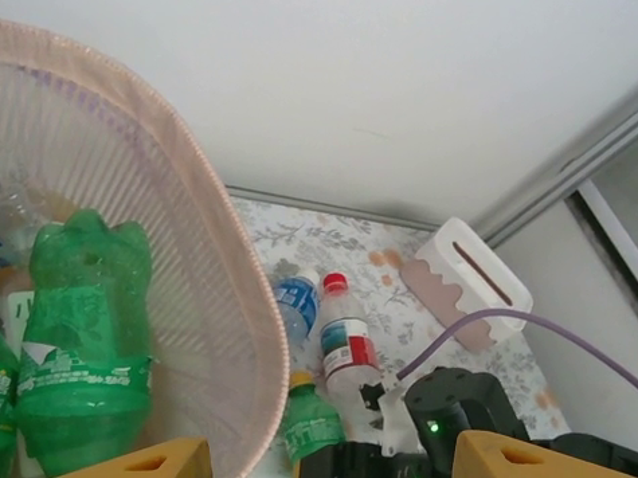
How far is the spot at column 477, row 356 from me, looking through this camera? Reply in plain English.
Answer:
As far as I can tell, the spot at column 477, row 356 is 820 mm from the camera.
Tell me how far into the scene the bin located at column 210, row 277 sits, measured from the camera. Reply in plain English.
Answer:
The bin located at column 210, row 277 lies at roughly 276 mm from the camera.
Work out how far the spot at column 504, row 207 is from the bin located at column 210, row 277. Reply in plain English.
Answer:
The estimated distance from the bin located at column 210, row 277 to the spot at column 504, row 207 is 879 mm.
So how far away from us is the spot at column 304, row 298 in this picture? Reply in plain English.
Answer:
The spot at column 304, row 298 is at a depth of 594 mm.
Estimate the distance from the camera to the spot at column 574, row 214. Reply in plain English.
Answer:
The spot at column 574, row 214 is at a depth of 1011 mm.
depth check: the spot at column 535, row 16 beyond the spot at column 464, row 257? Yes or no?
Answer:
No.
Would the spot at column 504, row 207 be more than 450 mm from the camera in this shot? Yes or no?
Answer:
Yes.
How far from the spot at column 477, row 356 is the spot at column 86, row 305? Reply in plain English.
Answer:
From the spot at column 86, row 305 to the spot at column 477, row 356 it is 686 mm.
